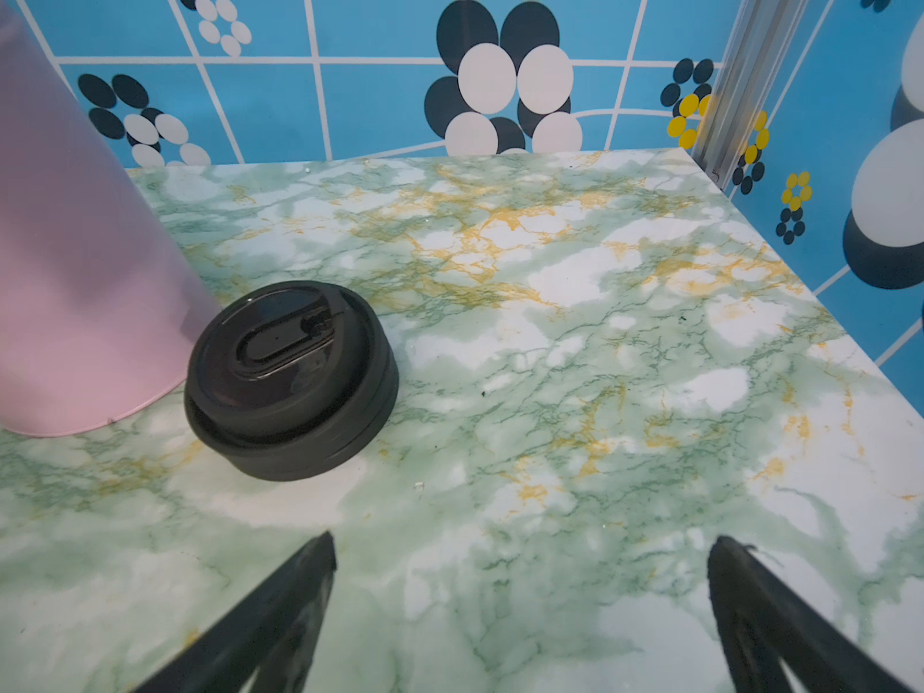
the pink tumbler at column 74, row 306 lateral position vs fingertips: 18.2 centimetres to the left
the black lid at column 290, row 391 lateral position vs fingertips: 9.4 centimetres to the left
remaining stroke from the fingertips to the black lid at column 290, row 391: 7.4 centimetres
the pink tumbler at column 74, row 306 approach depth from fingertips: 8.5 centimetres
Vertical direction from the tool axis to the pink tumbler at column 74, row 306 in wrist view: Up
